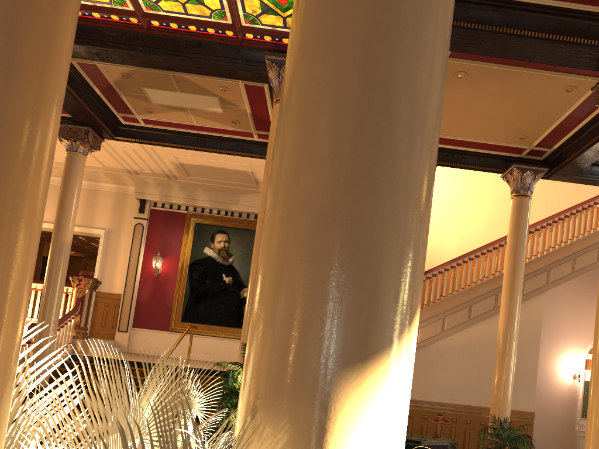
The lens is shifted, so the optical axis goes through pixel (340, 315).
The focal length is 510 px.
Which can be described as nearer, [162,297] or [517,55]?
[517,55]

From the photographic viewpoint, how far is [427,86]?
987 mm

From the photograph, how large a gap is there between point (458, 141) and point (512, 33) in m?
3.51

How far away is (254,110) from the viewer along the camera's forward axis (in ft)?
29.2

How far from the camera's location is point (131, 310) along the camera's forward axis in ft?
46.9

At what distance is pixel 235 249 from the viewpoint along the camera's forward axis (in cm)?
1466

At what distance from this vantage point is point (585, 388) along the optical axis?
15279 mm

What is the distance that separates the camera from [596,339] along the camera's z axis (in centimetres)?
598

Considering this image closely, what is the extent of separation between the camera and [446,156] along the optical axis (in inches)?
381

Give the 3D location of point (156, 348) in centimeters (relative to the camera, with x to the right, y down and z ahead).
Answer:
(-515, 95, 1434)

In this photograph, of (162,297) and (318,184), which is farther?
(162,297)

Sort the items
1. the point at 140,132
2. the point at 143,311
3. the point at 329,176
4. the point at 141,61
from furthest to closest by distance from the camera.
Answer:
the point at 143,311
the point at 140,132
the point at 141,61
the point at 329,176

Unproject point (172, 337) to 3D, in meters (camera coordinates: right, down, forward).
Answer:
(-4.73, 0.62, 14.40)

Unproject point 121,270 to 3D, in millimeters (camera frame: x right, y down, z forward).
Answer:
(-6327, -1293, 14706)

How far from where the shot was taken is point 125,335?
14.3 metres

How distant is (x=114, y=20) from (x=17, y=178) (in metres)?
7.20

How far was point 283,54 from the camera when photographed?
6964 mm

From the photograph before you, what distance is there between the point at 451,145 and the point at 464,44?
11.6 ft

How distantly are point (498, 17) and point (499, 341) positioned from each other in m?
5.26

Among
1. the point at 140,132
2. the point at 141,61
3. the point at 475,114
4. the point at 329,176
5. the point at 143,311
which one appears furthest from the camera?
the point at 143,311

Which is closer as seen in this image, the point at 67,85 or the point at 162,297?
the point at 67,85

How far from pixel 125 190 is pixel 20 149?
15329mm

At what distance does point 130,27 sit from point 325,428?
772cm
